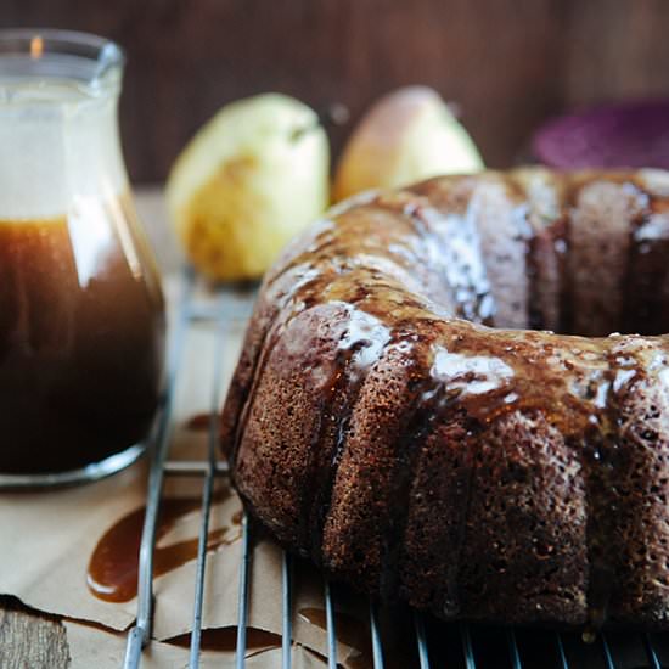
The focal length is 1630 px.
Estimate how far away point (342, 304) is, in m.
0.499
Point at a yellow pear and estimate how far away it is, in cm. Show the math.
Pixel: (248, 184)
Edge pixels: (197, 266), (299, 103)
Size in the image = √((299 − 197)² + (266 − 103)²) = 192 px
Actual size ≈ 8.3 cm
Depth = focal length × actual size / size in the image = 1630 × 8.3 / 192 = 70.5 cm
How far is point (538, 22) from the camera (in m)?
0.875
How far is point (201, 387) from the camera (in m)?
0.625
